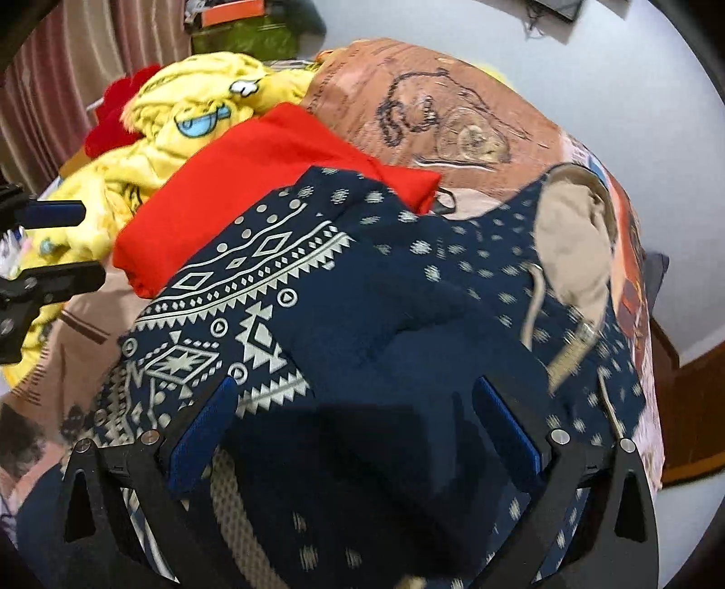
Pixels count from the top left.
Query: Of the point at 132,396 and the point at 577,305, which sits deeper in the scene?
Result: The point at 577,305
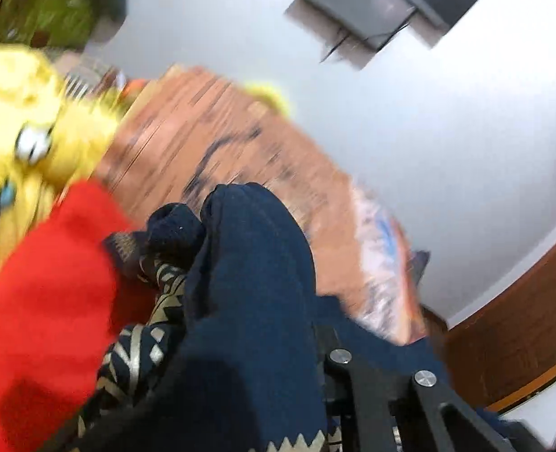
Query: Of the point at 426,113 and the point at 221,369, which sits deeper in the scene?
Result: The point at 426,113
